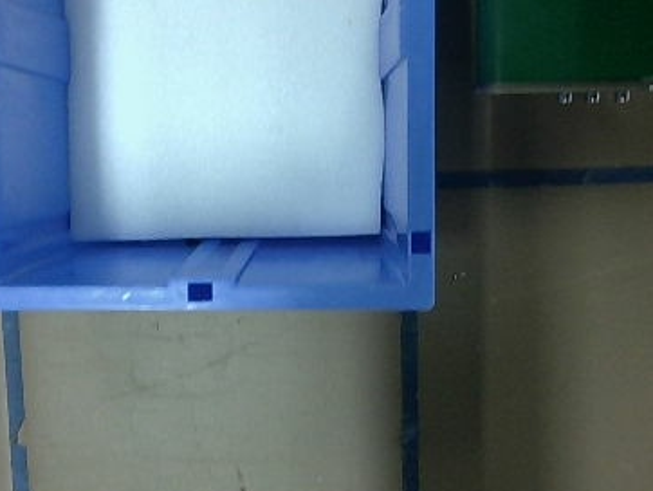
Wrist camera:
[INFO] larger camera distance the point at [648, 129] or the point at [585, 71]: the point at [648, 129]
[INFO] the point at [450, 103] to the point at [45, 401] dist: 30.1 cm
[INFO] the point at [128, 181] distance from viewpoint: 45.3 cm
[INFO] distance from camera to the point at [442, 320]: 49.9 cm
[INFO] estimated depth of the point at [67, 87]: 44.6 cm
